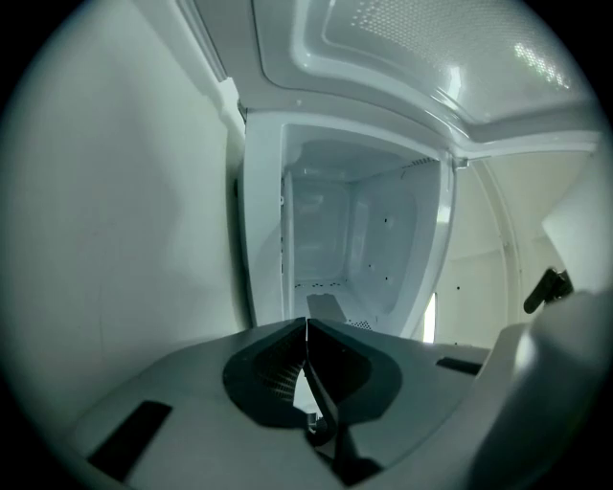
How much distance lies between the point at 364,319 and the point at 208,177, point to point, in inches?
Answer:
13.0 inches.
Which is nearer in depth, the point at 404,254 or the point at 208,177?
Answer:
The point at 208,177.
The point at 386,235 — depth, in inches?
Answer:
10.2 inches.
So how far away from us is the point at 338,115 in this picture, in inches?
Answer:
3.5 inches.
